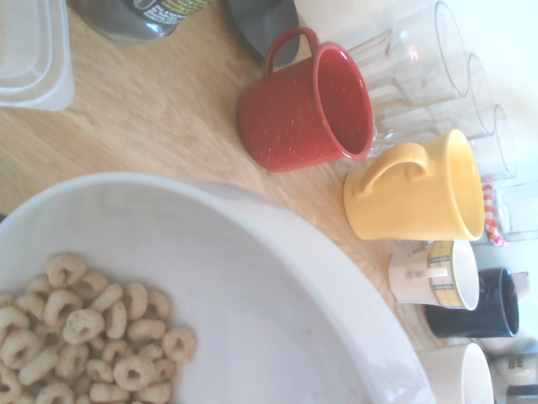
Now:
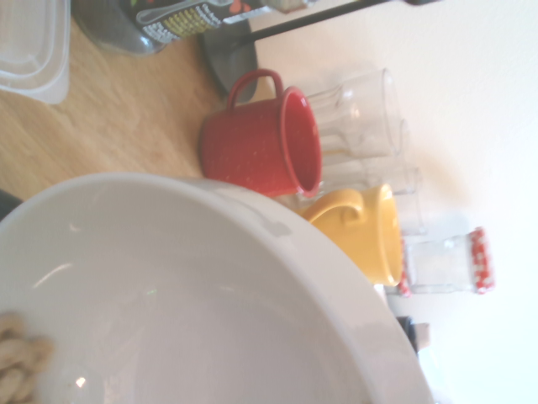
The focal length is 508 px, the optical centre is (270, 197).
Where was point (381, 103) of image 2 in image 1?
[436, 42]
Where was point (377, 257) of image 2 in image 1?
[449, 213]
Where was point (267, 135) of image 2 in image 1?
[302, 100]
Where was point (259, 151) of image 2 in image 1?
[296, 118]
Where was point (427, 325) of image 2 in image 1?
[526, 274]
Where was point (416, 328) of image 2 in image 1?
[513, 278]
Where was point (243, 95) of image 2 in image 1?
[282, 58]
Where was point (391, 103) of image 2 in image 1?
[451, 39]
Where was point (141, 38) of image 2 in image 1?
[146, 23]
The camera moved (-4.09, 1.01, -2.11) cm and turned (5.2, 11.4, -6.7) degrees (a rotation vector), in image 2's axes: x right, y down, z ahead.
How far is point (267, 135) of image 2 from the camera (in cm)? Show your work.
In image 1: (302, 100)
Lens distortion: small
Without the rotation = (302, 100) rotated by (-5.2, -11.4, 6.7) degrees = (209, 145)
Parallax in x = 209 − 267 = -58 px
Pixels from centre = 209 − 270 = -61 px
Depth = (focal length × move right − pixels from centre × move ahead) ÷ parallax = (508 × (-4.09) − (-61) × (-2.11)) ÷ (-58) = (-2077.72 − 128.71) ÷ (-58) = -2206.43 ÷ (-58) = 38.0 cm
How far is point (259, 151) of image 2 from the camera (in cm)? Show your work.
In image 1: (296, 118)
Lens distortion: small
Without the rotation = (296, 118) rotated by (-5.2, -11.4, 6.7) degrees = (201, 162)
Parallax in x = 201 − 259 = -58 px
Pixels from centre = 201 − 270 = -69 px
Depth = (focal length × move right − pixels from centre × move ahead) ÷ parallax = (508 × (-4.09) − (-69) × (-2.11)) ÷ (-58) = (-2077.72 − 145.59) ÷ (-58) = -2223.31 ÷ (-58) = 38.3 cm
